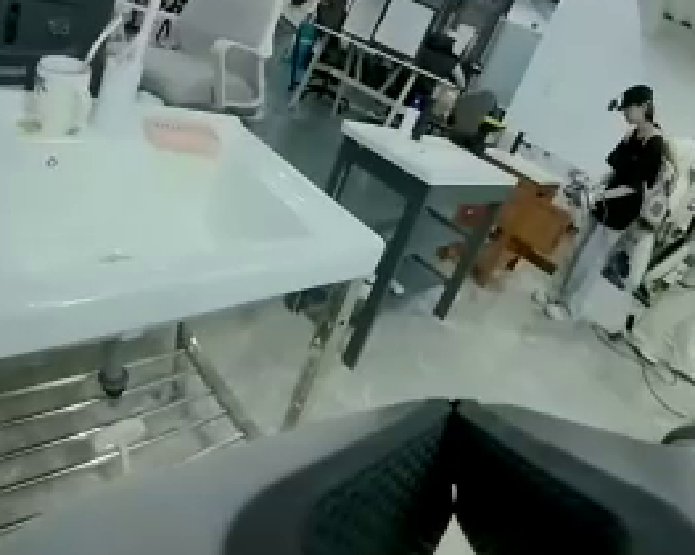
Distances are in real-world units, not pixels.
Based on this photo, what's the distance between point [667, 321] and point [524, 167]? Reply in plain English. Estimated: 4.9 feet.
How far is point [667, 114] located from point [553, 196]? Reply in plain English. Roughly 9.6 feet in a straight line.
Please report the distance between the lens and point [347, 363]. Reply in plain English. Roughly 4.9 feet.
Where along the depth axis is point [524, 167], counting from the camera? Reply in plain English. The depth is 7.0 feet.
